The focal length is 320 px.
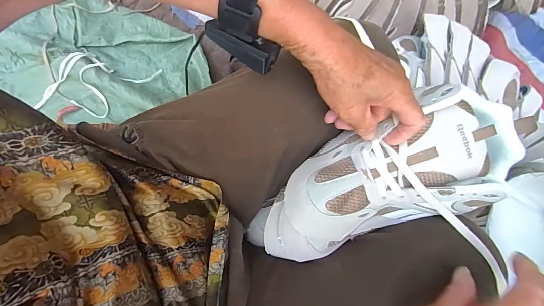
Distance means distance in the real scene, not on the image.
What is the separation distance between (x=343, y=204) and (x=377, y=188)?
38 millimetres

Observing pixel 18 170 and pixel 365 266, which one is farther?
pixel 365 266

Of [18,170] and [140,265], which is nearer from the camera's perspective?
[18,170]

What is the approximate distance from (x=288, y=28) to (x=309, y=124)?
121 mm

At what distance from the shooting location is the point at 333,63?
25.2cm

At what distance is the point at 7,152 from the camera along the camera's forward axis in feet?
0.699

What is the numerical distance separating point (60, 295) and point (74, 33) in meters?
0.819

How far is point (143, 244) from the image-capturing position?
0.908ft

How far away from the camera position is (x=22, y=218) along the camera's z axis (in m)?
0.203

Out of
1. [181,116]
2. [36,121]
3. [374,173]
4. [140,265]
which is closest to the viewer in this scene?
[36,121]

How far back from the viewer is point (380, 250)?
344mm

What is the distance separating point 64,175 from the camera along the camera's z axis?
237mm

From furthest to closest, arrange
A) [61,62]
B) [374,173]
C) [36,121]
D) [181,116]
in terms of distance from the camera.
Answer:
[61,62] → [181,116] → [374,173] → [36,121]

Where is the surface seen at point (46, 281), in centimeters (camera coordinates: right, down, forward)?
(-13.4, 7.7, 19.1)

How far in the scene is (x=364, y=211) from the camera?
12.92 inches

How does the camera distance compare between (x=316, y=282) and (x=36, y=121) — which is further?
(x=316, y=282)

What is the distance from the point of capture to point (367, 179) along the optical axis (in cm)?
31.9

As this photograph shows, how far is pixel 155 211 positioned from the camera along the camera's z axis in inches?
11.84

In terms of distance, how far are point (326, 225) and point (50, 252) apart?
9.04 inches

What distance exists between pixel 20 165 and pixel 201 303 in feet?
0.605

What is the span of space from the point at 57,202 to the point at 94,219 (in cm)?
2.8

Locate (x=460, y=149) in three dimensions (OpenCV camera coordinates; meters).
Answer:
(0.183, -0.003, 0.310)

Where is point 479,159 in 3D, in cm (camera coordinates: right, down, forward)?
(20.3, 0.7, 31.2)
